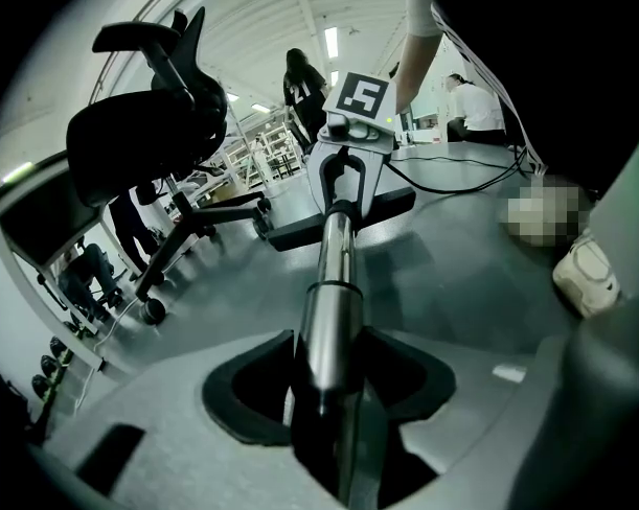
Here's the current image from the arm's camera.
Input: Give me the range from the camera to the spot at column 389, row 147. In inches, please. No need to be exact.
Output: 7
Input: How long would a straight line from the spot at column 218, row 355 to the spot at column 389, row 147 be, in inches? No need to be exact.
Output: 14
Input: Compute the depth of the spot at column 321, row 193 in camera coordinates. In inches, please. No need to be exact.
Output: 8
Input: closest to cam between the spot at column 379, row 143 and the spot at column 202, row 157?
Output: spot at column 379, row 143
